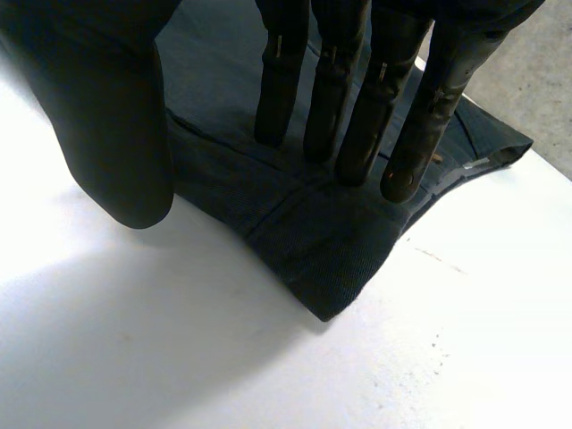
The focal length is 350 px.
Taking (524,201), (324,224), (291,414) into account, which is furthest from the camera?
(524,201)

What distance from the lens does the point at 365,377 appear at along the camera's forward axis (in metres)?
0.119

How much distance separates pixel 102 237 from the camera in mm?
110

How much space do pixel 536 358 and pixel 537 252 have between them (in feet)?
0.394

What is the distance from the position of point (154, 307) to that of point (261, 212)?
0.052m

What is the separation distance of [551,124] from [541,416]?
1.825ft

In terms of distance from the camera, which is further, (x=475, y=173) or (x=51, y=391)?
(x=475, y=173)

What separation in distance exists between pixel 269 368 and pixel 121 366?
0.042 metres

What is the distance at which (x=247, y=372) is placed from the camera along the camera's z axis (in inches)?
4.04

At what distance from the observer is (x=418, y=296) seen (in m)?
0.162

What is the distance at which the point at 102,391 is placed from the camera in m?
0.084

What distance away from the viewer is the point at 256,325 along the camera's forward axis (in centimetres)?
11.4

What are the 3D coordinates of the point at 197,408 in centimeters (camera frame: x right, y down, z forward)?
(-2.2, 5.1, 9.0)

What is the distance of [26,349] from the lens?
0.083m

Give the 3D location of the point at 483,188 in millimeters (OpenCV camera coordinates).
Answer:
(175, -20, 304)

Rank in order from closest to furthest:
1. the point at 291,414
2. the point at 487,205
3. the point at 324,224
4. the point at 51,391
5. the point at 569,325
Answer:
the point at 51,391, the point at 291,414, the point at 324,224, the point at 569,325, the point at 487,205

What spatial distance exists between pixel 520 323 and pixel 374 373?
4.53 inches

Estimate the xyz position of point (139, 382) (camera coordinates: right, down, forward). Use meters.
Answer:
(-0.036, 0.043, 0.088)

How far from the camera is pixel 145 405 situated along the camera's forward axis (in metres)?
0.086

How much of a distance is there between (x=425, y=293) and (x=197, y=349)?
0.113m

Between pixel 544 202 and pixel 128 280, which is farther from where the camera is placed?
pixel 544 202

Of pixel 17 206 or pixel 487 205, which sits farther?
pixel 487 205

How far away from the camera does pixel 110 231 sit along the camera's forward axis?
11.2 centimetres
